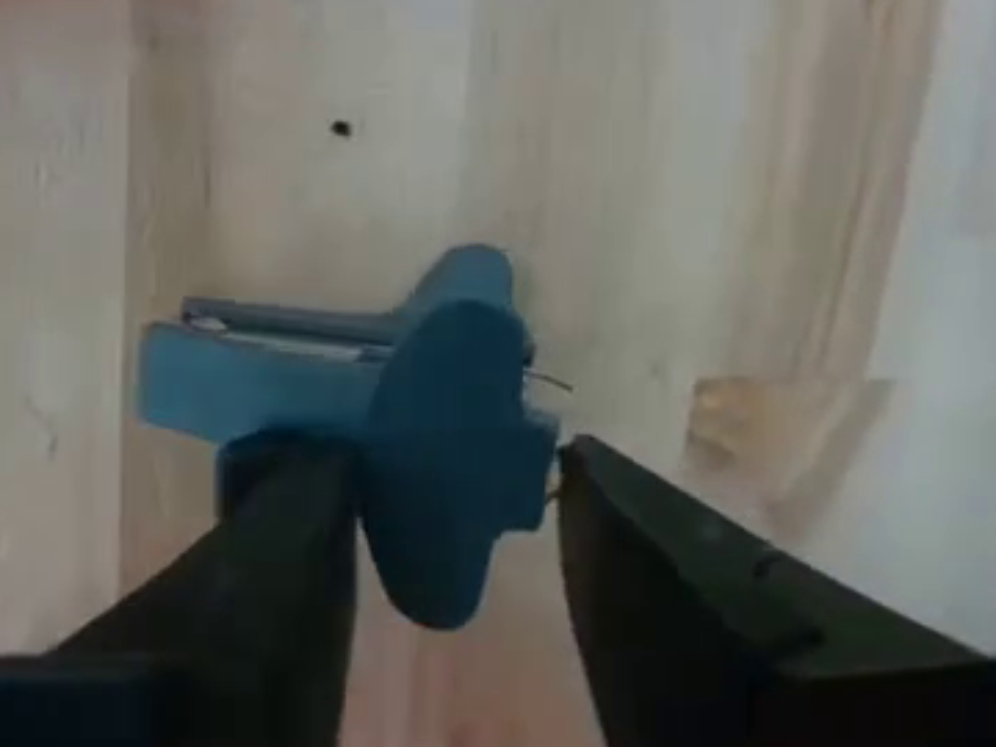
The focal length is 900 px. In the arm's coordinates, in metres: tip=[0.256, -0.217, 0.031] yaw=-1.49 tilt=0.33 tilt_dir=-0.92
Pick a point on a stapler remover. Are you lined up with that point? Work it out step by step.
Stapler remover: at (258, 374)
Going straight down, the gripper lands at: (458, 476)
Gap right in the image ~ -0.023 m
Gap up in the image ~ 0.014 m
Image right, in the arm's axes = (cos(yaw), sin(yaw)) = (cos(-1.49), sin(-1.49)) = (0.081, -0.997)
Image up, in the arm's axes = (-sin(yaw), cos(yaw)) = (0.997, 0.081)
Move = gap right * image right + gap up * image up = -0.023 * (0.081, -0.997) + 0.014 * (0.997, 0.081) = (0.012, 0.024) m
New position = tip + move = (0.256, -0.217) + (0.012, 0.024) = (0.268, -0.193) m
Length of the move = sqrt(0.012**2 + 0.024**2) = 0.027 m
Lined up (within 0.02 m)? 0.027 >= 0.02, so no
